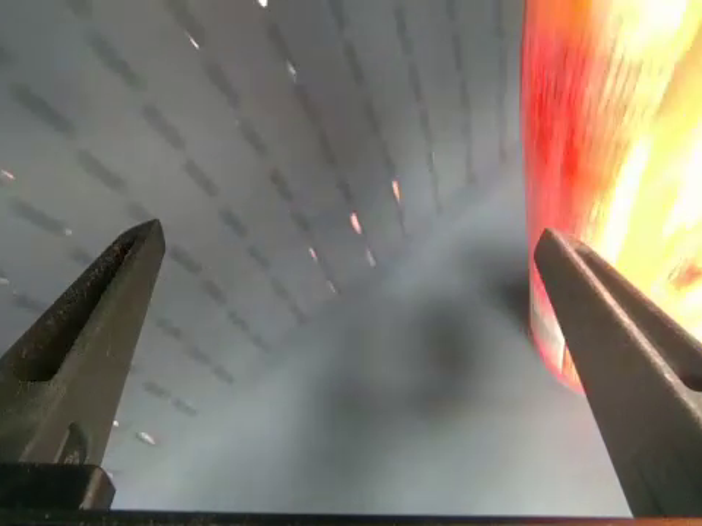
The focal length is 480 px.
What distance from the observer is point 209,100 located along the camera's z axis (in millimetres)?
164

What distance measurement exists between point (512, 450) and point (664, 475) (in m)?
0.132

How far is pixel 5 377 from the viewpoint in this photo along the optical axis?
72mm

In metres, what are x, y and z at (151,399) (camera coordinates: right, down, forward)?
(-0.096, 0.066, 0.220)

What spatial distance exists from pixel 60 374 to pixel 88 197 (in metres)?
0.099

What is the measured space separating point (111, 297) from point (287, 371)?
0.170m

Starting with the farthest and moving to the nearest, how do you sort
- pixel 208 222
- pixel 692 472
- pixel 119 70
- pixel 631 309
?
pixel 208 222, pixel 119 70, pixel 631 309, pixel 692 472

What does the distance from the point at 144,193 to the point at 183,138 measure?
25mm

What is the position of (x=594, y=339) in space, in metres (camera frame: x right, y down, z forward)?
(0.052, 0.016, 0.106)

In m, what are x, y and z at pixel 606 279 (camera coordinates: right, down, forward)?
(0.056, 0.004, 0.109)

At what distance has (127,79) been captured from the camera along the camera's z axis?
0.144 meters

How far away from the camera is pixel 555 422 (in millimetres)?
211

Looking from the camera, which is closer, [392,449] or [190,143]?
[190,143]

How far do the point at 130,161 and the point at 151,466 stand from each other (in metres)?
0.162

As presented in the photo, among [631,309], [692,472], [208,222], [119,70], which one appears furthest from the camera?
[208,222]

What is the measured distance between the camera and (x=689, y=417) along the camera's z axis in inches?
3.12

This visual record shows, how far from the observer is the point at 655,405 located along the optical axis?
0.087 meters

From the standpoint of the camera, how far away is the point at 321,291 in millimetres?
253

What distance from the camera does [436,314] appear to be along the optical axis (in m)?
0.257

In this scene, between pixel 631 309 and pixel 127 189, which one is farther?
pixel 127 189

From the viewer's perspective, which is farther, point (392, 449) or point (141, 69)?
point (392, 449)

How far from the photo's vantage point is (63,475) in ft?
0.200
